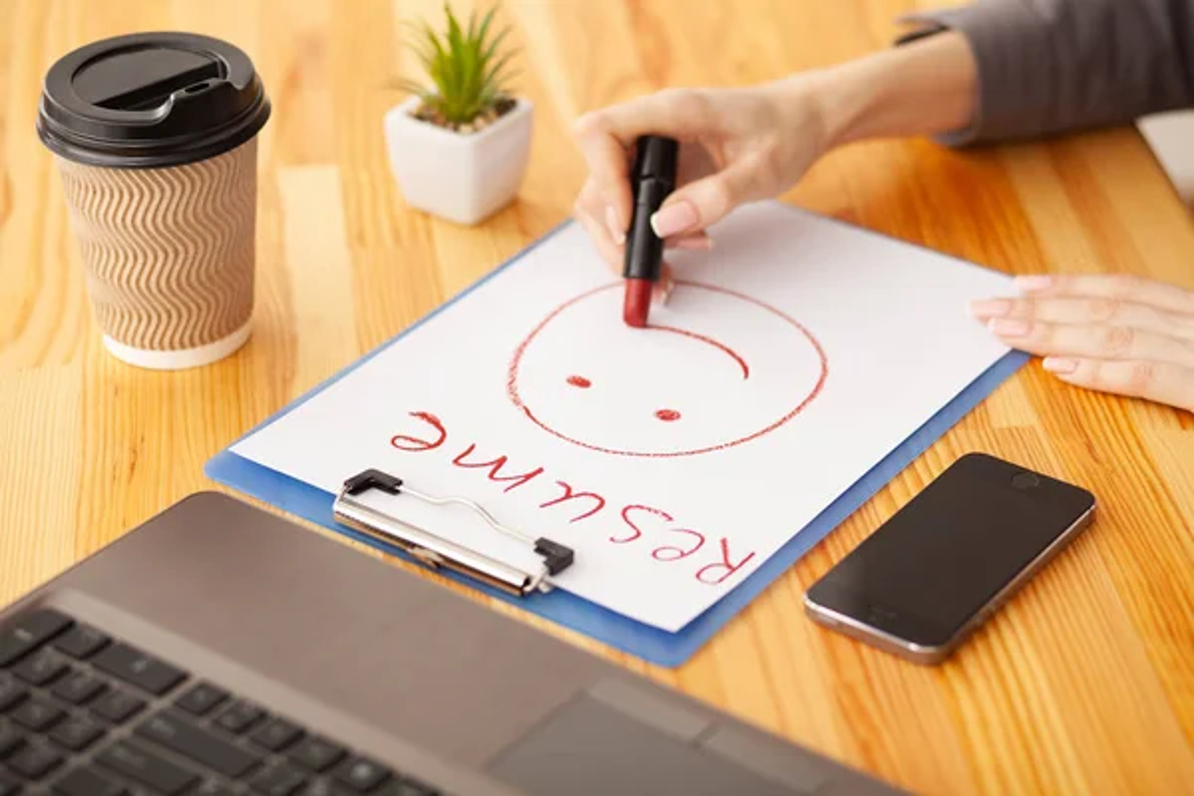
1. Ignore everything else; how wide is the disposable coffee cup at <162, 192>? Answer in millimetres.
79
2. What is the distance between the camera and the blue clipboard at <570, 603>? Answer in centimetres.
96.0
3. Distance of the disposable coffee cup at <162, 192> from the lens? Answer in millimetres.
1029
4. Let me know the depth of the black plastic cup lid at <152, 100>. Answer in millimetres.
1038
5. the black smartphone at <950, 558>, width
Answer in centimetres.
5.5
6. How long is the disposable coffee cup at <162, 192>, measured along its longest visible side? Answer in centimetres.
14.0
